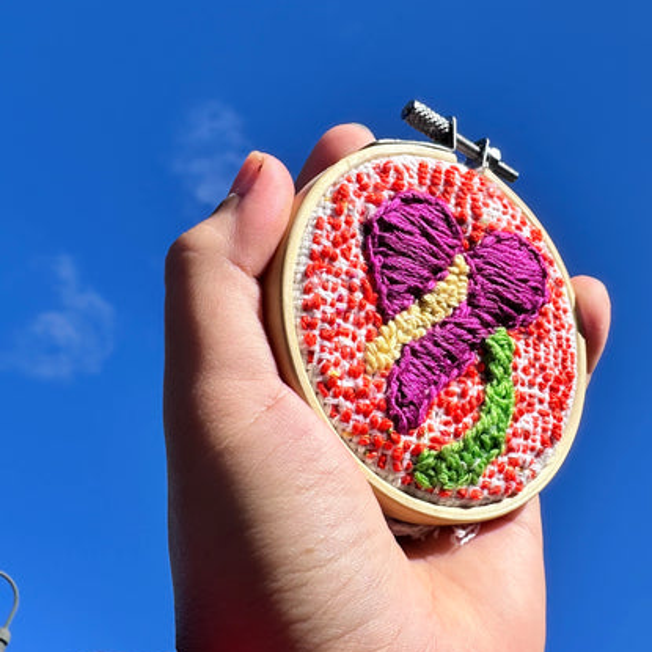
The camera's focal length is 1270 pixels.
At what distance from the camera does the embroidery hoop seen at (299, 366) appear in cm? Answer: 25.8cm
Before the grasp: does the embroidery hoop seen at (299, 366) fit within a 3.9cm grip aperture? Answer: no
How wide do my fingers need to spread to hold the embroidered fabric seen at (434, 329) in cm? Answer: 8.2cm
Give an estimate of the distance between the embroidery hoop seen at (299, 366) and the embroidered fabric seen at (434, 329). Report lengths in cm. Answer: 4.0cm
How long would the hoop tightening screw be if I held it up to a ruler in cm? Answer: 3.4cm
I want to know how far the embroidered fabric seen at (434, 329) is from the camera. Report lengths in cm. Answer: 28.8cm
